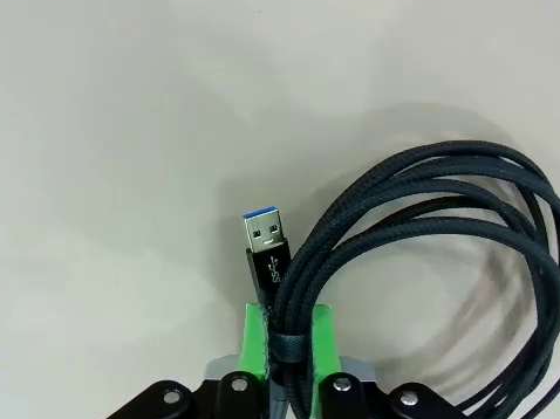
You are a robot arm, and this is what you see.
What's the depth of the spot at <472, 300> in this frame, in inches? Answer: About 6.7 in
How far back from the lens is the spot at <513, 339>, in inches? Answer: About 7.0 in
Which is further off, the spot at <253, 8> or the spot at <163, 213>? Answer: The spot at <163, 213>
Distance from camera to the spot at <422, 239>: does it exceed 3.3 in? Answer: Yes
Give me the range from the camera to the spot at <173, 138>. (Unit: inches) Answer: About 6.0 in
does the spot at <304, 104> exceed 3 in in distance from the camera Answer: Yes
